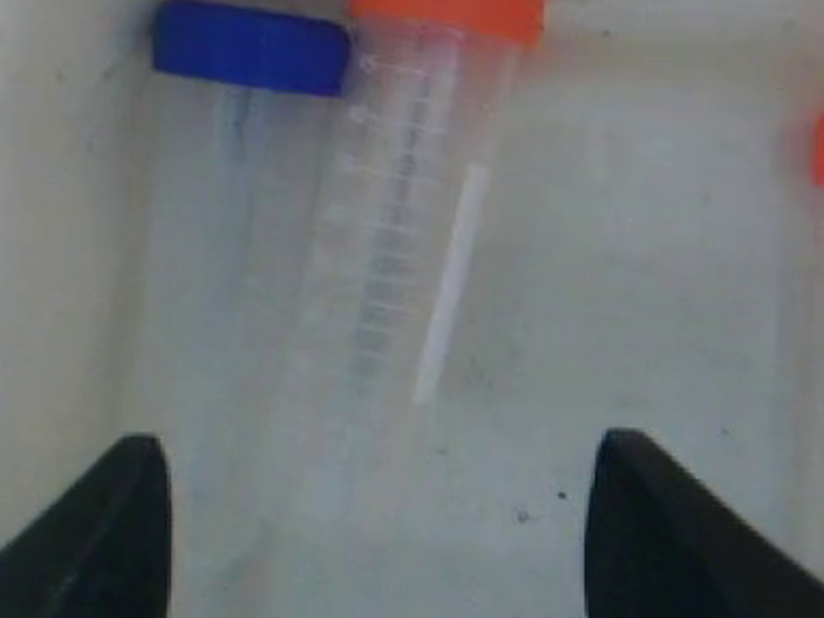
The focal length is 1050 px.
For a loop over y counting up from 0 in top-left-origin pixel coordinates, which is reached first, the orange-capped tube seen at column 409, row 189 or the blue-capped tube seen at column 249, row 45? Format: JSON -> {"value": "the blue-capped tube"}
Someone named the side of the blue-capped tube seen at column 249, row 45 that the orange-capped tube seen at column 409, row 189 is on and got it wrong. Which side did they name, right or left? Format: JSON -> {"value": "left"}
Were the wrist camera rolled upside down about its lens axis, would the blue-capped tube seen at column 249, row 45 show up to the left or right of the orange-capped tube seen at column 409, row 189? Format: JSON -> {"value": "right"}
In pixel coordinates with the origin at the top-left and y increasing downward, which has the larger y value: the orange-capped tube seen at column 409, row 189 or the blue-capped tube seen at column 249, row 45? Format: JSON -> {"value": "the orange-capped tube"}
